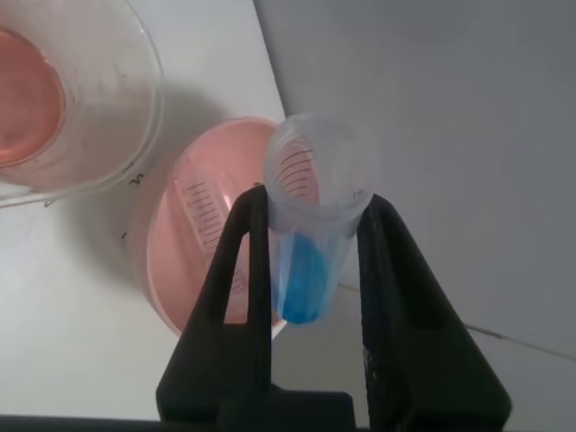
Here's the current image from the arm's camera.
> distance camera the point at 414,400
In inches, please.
From where the picture was taken, the point at 414,400 is about 2.6 in away.
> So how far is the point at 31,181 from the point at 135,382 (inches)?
The point at 31,181 and the point at 135,382 are 6.3 in apart.
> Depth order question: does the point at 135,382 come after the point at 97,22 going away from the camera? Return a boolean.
True
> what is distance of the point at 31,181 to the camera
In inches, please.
The camera sees the point at 31,181 at a depth of 8.4 in.
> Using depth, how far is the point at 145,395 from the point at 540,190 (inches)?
Taking depth into account, the point at 145,395 and the point at 540,190 are 12.5 in apart.
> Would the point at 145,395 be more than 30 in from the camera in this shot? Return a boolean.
False
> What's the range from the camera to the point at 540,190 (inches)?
The depth at the point at 540,190 is 10.3 in.
